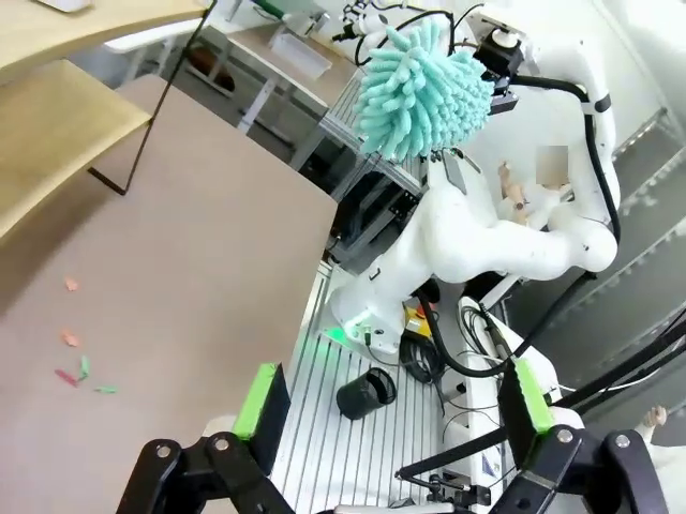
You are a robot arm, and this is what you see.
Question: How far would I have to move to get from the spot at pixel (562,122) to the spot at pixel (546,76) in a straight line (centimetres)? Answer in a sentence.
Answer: distance from the spot at pixel (562,122) to the spot at pixel (546,76) is roughly 313.6 centimeters

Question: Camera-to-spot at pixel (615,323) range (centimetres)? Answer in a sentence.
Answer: In this image, the depth of the spot at pixel (615,323) is roughly 206.4 centimeters.

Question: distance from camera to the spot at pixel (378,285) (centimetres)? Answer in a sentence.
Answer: The camera sees the spot at pixel (378,285) at a depth of 85.9 centimeters.

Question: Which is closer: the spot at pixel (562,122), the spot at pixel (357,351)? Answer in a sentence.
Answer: Between the spot at pixel (562,122) and the spot at pixel (357,351), the one more in the foreground is the spot at pixel (357,351).

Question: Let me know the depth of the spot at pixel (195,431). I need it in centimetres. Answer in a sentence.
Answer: In camera coordinates, the spot at pixel (195,431) has a depth of 43.8 centimeters.

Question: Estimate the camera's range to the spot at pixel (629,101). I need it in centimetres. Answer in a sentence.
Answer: Along the camera's viewing axis, the spot at pixel (629,101) is 274.0 centimeters out.

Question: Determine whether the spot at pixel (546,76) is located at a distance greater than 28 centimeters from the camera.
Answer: Yep

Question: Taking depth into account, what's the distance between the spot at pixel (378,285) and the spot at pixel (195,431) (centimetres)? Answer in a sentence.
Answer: The vector from the spot at pixel (378,285) to the spot at pixel (195,431) has a length of 52.5 centimeters.

